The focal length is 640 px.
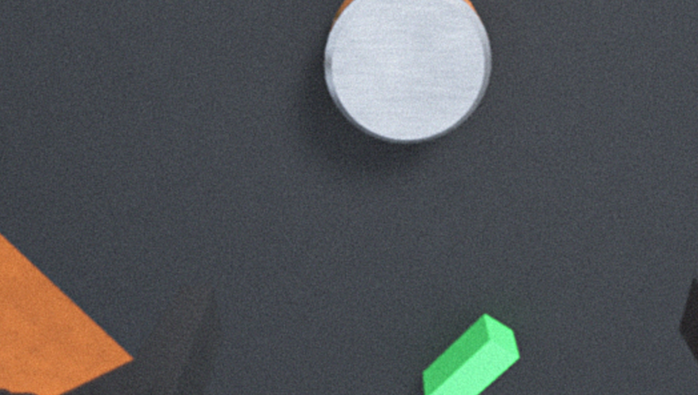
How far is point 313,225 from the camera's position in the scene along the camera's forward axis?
16.32 inches

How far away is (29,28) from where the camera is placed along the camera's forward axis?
1.184 feet

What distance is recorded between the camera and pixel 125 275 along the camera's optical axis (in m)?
0.440

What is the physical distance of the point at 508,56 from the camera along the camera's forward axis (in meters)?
0.355

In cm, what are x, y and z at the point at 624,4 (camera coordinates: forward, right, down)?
(33.8, 14.8, -10.3)

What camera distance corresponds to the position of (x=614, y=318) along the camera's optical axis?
0.442 meters

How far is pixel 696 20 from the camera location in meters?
0.340

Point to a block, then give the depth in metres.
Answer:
(469,365), 0.432 metres

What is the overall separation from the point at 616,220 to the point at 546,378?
0.464 feet

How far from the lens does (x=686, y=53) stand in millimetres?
349

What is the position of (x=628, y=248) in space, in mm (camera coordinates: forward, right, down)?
(413, 184, 34)

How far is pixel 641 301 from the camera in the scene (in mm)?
434

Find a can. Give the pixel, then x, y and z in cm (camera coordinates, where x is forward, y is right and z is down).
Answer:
[406, 57], at (32.3, 3.0, -7.0)
